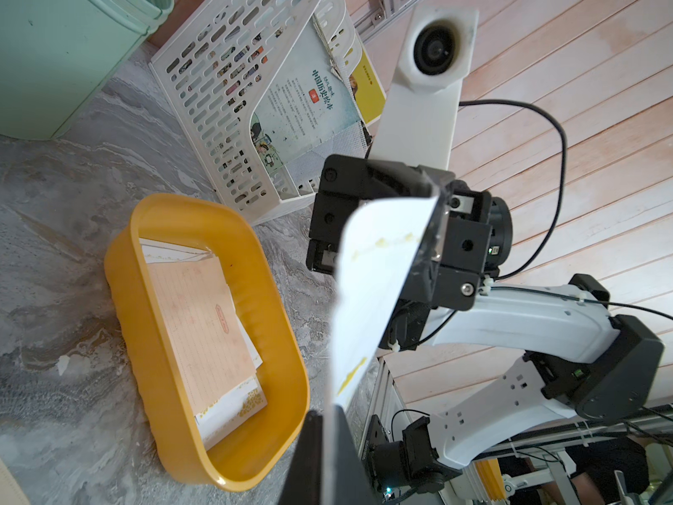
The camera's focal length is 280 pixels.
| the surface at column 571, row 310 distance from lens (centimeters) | 30.1 |
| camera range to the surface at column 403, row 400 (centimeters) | 80.4 |
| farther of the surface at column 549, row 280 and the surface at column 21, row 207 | surface at column 549, row 280 |
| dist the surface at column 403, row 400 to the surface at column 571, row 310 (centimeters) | 60.9 |
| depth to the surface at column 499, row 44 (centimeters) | 62.5 |
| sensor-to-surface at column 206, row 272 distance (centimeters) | 32.1 |
